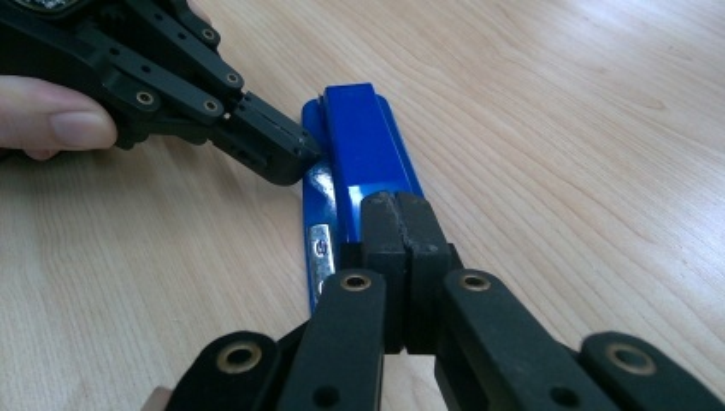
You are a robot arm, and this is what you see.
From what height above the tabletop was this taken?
5.8in
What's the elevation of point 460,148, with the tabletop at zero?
0.0in
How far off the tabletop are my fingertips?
1.9in
